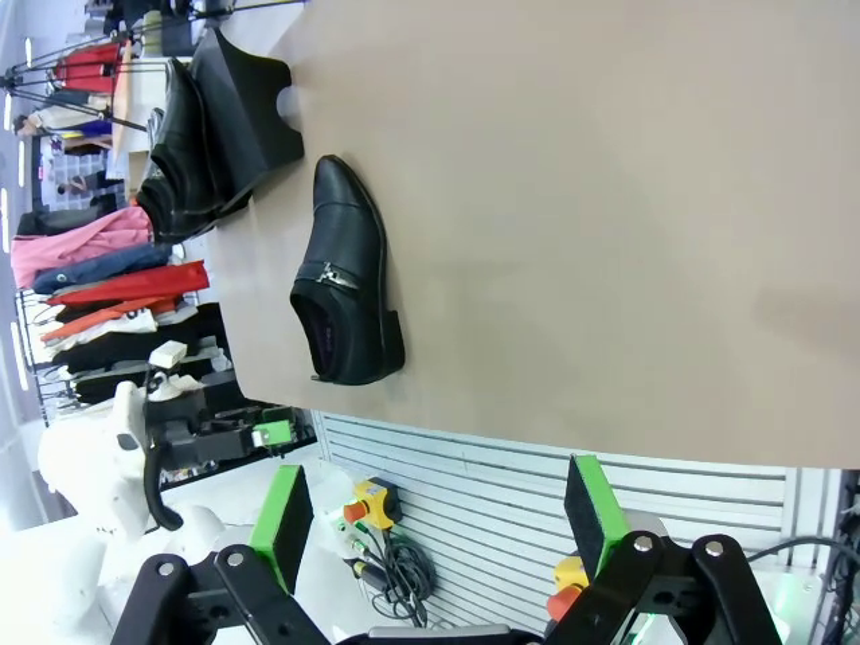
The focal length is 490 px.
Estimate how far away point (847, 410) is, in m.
0.23
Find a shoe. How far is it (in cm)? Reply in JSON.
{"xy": [341, 282], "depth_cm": 51.4}
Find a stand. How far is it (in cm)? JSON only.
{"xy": [247, 101], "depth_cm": 58.5}
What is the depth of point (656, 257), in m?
0.32
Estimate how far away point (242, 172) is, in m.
0.66
